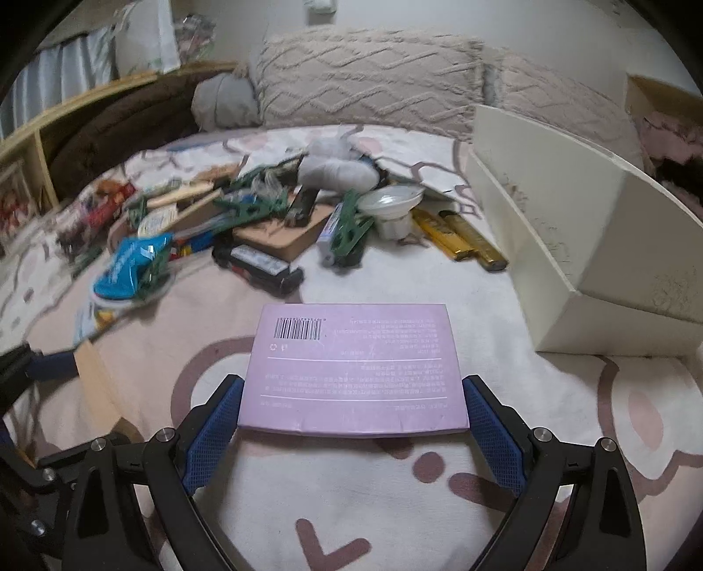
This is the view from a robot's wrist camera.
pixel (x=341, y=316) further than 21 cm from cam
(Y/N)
N.
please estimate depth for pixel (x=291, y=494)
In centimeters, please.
The camera is 8 cm from pixel (x=291, y=494).
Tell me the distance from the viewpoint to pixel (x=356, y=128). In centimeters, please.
I'd say 39 cm.
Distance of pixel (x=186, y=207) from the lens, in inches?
Maybe 9 in.
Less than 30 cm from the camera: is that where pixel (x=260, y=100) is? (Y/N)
N.
